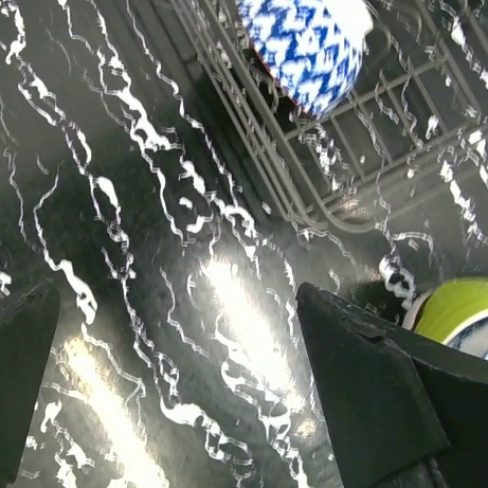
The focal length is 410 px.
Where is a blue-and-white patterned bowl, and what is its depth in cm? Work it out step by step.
Pixel: (306, 51)
Edge pixels: (264, 62), (327, 7)
Apparent size = √((327 - 264)² + (62 - 7)²) = 84 px
Real size ≈ 5.0 cm
Distance from the camera = focal length · real size / apparent size = 410 · 5.0 / 84 = 24.4 cm
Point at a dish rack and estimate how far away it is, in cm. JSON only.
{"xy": [433, 85], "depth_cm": 38.7}
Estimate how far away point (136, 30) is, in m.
0.352
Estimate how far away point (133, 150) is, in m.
0.341
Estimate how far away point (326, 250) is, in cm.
35.7
